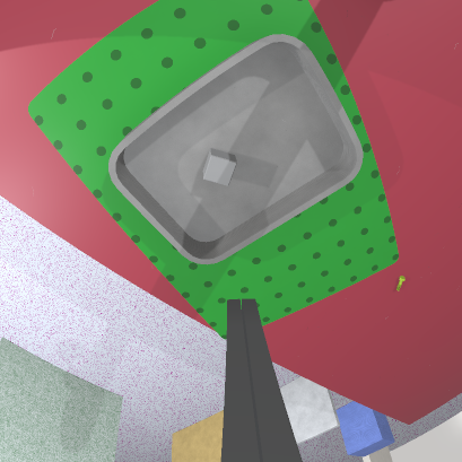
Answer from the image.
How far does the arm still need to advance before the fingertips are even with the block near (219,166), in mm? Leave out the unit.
197
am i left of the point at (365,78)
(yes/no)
Yes
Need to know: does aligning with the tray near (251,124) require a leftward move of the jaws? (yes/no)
No
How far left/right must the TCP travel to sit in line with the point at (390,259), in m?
0.254 to the right
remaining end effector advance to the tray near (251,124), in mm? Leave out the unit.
224
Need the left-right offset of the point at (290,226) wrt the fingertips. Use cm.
8.5 to the right
